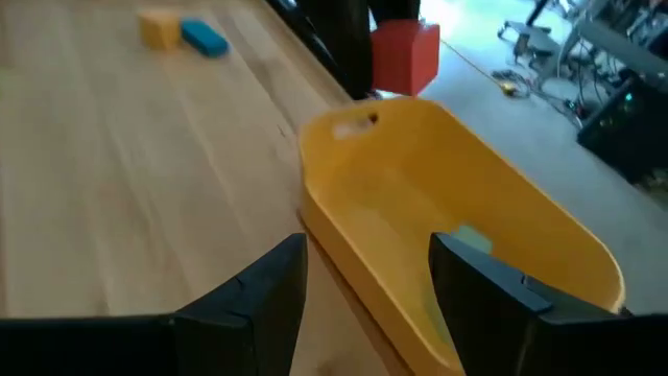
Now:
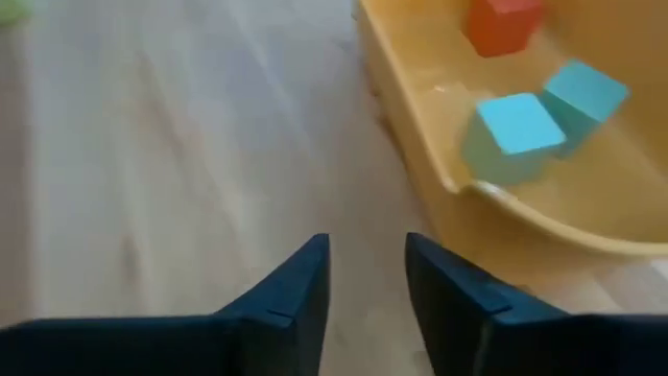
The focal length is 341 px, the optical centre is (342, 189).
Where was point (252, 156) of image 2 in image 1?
[208, 231]
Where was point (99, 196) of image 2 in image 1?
[79, 257]
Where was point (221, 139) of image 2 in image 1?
[184, 217]
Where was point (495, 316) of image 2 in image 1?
on the gripper
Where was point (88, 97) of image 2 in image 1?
[64, 172]
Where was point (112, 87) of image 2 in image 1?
[87, 165]
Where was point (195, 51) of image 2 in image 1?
[162, 144]
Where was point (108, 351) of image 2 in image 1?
on the gripper
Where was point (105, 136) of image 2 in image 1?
[83, 207]
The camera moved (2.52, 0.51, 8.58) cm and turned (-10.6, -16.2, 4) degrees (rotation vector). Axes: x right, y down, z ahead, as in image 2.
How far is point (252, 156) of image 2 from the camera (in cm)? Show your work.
In image 1: (208, 231)
Lens distortion: small
Corrected for the turn = (208, 231) rotated by (10.6, 16.2, -4) degrees = (312, 172)
Shift in x = 312 - 252 = 60 px
Pixels from centre = 312 - 342 = -30 px
Depth = (focal length * move right - pixels from centre * move ahead) / shift = (341 * 2.52 - (-30) * 8.58) / 60 = (859.32 - (-257.4)) / 60 = 1116.72 / 60 = 18.6 cm
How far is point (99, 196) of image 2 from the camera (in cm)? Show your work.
In image 1: (79, 257)
Lens distortion: small
Corrected for the turn = (79, 257) rotated by (10.6, 16.2, -4) degrees = (214, 200)
Shift in x = 214 - 99 = 115 px
Pixels from centre = 214 - 342 = -128 px
Depth = (focal length * move right - pixels from centre * move ahead) / shift = (341 * 2.52 - (-128) * 8.58) / 115 = (859.32 - (-1098.24)) / 115 = 1957.56 / 115 = 17.0 cm
